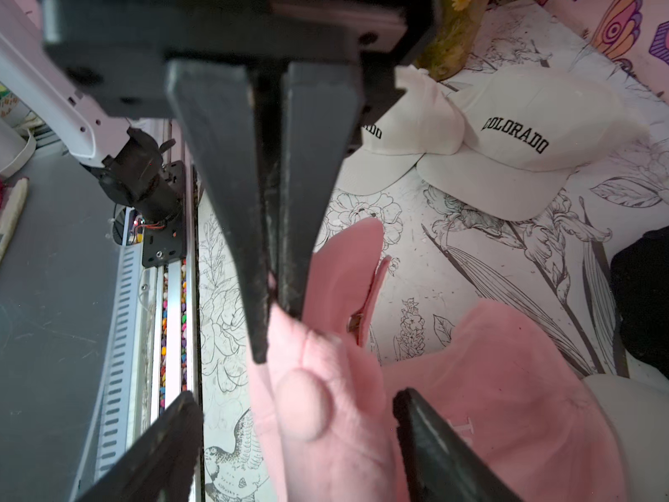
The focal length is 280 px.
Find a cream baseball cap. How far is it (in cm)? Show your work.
Pixel: (547, 121)
Edge pixels: (484, 83), (561, 188)
Span in pixels = √((561 - 484)² + (188 - 83)²) = 130 px
True span ≈ 16.8 cm
Depth = focal length · true span / span in pixels = 280 · 16.8 / 130 = 36.2 cm
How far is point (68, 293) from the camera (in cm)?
45.9
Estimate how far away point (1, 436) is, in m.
0.377
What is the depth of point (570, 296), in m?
0.316
